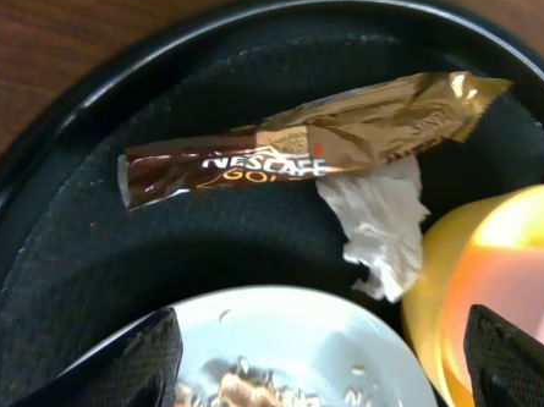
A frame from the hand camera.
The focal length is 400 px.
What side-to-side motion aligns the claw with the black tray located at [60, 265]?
That's 100 millimeters to the left.

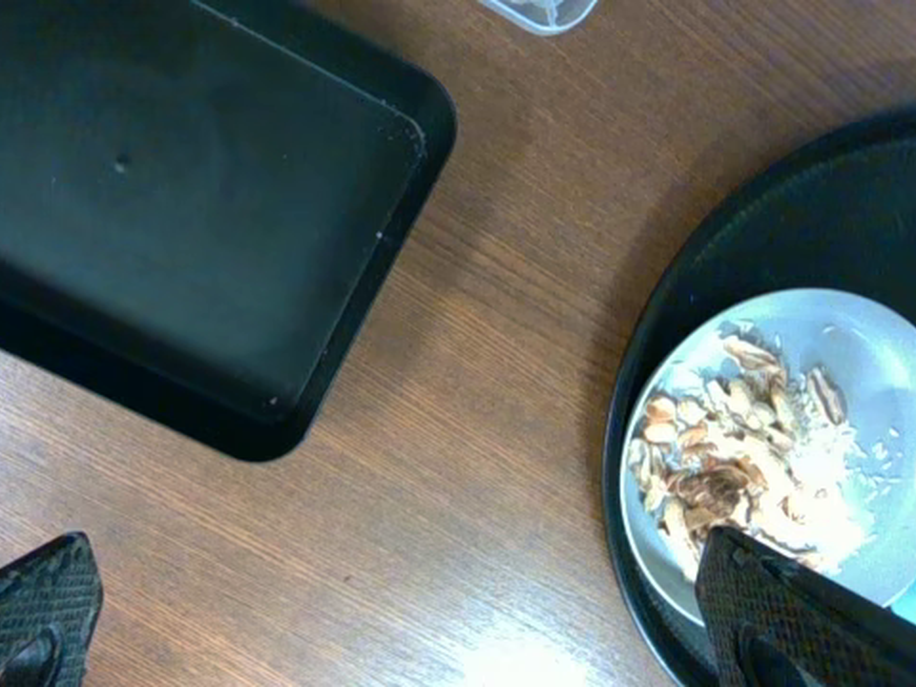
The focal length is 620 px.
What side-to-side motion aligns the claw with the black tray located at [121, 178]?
That's 138 millimeters to the left.

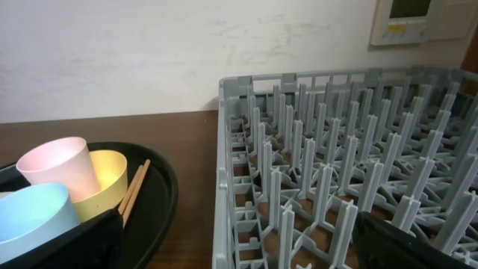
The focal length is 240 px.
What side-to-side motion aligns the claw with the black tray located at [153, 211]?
That's 113 millimeters to the left.

